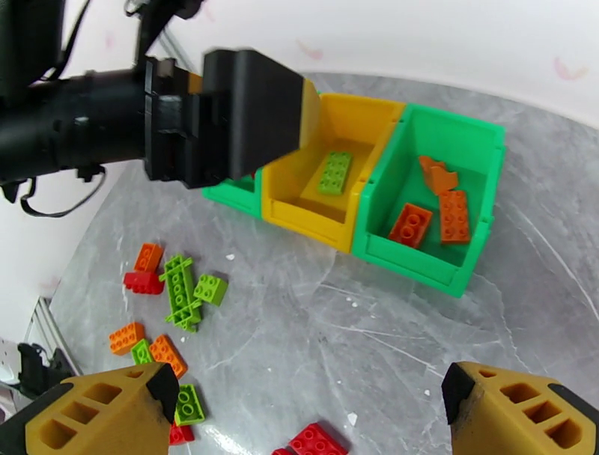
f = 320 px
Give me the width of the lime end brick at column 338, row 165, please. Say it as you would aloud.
Three centimetres.
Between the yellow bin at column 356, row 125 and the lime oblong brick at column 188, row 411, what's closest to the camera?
The lime oblong brick.
